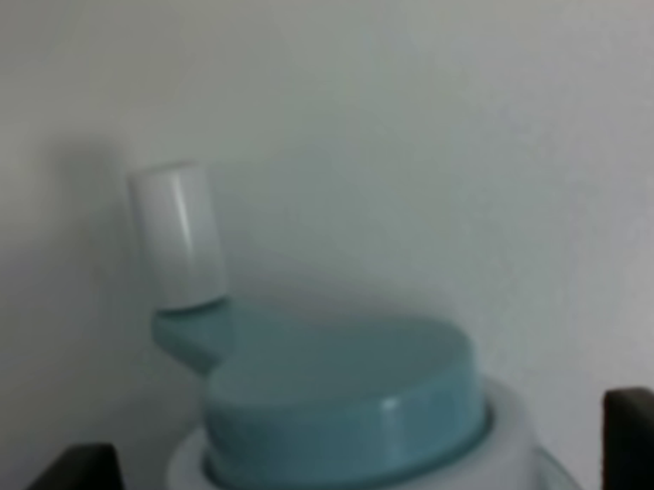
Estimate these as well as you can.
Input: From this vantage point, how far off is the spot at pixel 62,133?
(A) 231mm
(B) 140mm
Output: B
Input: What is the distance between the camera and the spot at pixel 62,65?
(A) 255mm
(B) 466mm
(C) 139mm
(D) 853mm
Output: C
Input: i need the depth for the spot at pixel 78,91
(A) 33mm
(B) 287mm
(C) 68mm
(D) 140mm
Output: D
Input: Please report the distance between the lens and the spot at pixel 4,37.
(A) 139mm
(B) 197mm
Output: A
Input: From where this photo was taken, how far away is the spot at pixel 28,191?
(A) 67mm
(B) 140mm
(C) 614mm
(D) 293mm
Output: B
